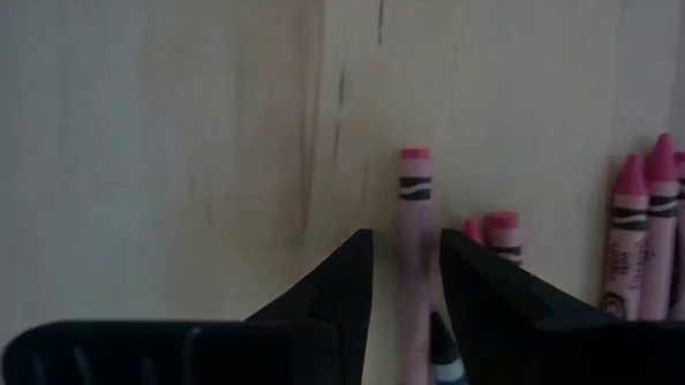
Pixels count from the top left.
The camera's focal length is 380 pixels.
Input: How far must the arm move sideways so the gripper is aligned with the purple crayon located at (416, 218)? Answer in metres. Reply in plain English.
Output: Something like 0.002 meters right.
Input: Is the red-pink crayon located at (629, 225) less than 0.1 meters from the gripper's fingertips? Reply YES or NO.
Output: YES
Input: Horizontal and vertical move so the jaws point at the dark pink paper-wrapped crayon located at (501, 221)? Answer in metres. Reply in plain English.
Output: Shift 0.026 meters right and 0.007 meters up.
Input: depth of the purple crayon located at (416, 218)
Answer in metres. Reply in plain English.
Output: It's roughly 0.107 meters from the lens.
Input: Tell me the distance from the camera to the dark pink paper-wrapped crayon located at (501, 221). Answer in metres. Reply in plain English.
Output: Roughly 0.107 meters from the viewpoint.
